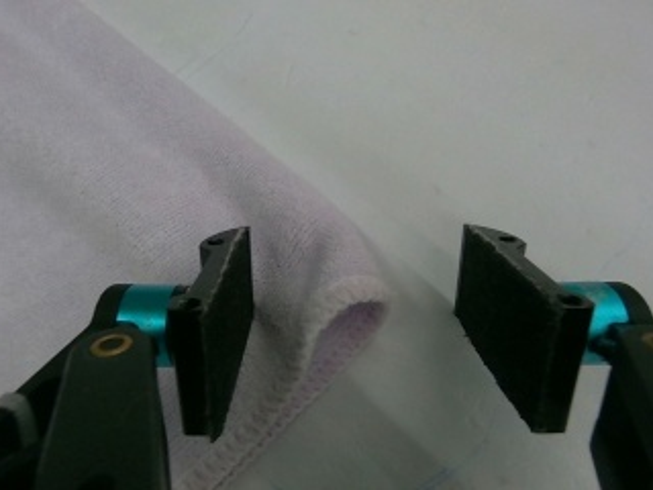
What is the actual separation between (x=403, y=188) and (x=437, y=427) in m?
0.060

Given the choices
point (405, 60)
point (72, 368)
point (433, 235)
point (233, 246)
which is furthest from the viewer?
point (405, 60)

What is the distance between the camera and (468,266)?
89 mm

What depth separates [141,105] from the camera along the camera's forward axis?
12.4cm

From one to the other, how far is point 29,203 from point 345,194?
8.0cm

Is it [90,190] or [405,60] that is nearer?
[90,190]

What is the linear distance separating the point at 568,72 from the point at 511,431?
104mm

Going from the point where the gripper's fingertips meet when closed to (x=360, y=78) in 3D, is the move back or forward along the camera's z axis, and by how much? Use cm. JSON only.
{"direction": "forward", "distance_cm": 2.4}

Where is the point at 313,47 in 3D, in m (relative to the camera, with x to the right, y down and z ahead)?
(-0.004, -0.063, 0.142)

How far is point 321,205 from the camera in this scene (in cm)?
10.5

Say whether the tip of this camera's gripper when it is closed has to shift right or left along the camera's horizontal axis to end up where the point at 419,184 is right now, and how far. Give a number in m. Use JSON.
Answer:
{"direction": "right", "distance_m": 0.021}

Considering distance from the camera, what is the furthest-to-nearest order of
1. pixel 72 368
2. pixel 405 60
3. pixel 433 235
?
pixel 405 60
pixel 433 235
pixel 72 368

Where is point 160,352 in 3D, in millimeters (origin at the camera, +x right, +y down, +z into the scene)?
(-27, 17, 71)

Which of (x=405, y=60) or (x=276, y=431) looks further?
(x=405, y=60)

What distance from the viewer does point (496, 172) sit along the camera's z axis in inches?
4.78

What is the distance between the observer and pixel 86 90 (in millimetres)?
136

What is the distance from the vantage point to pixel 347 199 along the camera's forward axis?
0.120 m

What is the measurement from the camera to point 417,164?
124mm

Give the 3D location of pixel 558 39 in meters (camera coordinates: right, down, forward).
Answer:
(0.071, -0.063, 0.139)

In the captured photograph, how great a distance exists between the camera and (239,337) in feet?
0.278

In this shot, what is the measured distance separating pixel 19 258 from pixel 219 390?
6.5 cm

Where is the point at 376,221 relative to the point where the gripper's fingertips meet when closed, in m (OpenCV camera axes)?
(0.009, -0.013, 0.005)

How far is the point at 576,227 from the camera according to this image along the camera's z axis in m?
0.114

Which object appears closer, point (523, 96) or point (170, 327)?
point (170, 327)

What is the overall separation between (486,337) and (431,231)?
39mm

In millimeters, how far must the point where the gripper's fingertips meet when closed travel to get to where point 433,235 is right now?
25
